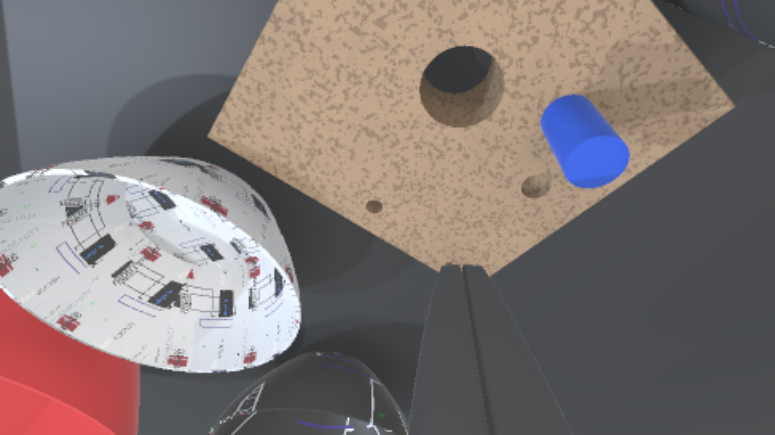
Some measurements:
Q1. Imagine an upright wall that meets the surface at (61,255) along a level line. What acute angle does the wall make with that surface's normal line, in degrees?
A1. About 63 deg.

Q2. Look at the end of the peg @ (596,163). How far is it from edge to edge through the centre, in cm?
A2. About 2.3 cm.

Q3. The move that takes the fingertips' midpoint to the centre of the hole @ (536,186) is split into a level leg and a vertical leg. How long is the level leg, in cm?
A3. About 4.8 cm.

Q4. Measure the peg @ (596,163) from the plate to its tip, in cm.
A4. About 3.7 cm.

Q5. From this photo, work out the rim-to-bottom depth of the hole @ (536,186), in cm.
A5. About 0.7 cm.

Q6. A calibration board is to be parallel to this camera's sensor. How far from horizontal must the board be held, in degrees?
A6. About 41 deg.

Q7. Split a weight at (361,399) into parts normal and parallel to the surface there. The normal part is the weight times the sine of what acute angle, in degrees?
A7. About 24 deg.

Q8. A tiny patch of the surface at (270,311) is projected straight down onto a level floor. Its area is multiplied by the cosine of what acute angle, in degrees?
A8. About 62 deg.

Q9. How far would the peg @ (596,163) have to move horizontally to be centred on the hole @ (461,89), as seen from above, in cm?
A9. About 5.0 cm.

